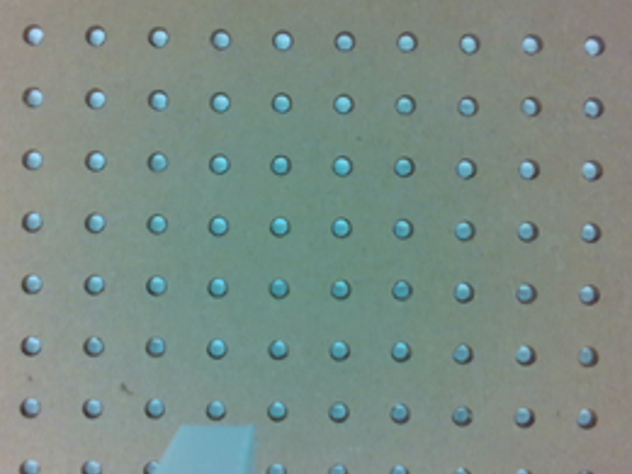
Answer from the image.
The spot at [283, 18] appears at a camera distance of 30.5 cm.
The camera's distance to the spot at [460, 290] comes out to 30.8 cm.
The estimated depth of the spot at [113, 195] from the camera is 30.3 cm.
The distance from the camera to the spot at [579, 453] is 30.9 cm.
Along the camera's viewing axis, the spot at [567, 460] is 30.9 cm out.
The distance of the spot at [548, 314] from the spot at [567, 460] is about 6.0 cm.
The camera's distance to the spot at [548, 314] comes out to 30.8 cm.
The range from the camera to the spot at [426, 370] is 30.7 cm.
